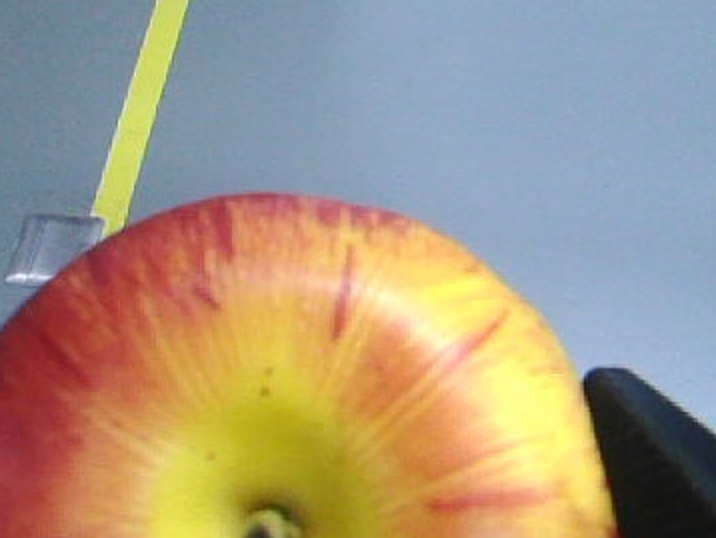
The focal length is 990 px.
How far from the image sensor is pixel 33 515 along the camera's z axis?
0.303ft

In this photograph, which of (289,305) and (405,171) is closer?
(289,305)

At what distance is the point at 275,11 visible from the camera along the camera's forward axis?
1.505 meters

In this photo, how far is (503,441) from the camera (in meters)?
0.099

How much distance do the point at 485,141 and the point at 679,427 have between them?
4.182ft

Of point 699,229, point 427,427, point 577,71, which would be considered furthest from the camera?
point 577,71

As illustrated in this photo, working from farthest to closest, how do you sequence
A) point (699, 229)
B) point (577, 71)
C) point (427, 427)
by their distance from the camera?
1. point (577, 71)
2. point (699, 229)
3. point (427, 427)

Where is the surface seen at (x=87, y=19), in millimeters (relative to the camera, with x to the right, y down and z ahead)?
(-436, -402, 1537)

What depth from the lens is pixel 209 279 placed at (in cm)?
10.0

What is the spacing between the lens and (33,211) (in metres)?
1.383

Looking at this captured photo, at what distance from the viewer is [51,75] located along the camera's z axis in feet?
4.895

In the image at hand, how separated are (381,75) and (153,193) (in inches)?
14.70

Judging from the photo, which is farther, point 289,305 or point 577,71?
point 577,71

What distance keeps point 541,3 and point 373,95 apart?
29.0 cm

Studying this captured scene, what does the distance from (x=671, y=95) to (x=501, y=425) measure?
135.6 cm

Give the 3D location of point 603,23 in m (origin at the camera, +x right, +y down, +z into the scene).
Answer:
(0.352, -0.357, 1.432)

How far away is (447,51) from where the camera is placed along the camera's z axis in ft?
4.715

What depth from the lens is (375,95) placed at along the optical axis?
1416 millimetres

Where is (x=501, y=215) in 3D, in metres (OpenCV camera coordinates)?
(0.187, -0.072, 1.311)

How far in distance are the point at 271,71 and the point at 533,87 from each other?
38.2cm

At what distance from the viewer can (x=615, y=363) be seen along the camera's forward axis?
1216 millimetres

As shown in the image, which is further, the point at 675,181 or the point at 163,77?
the point at 163,77

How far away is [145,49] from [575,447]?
4.868 feet
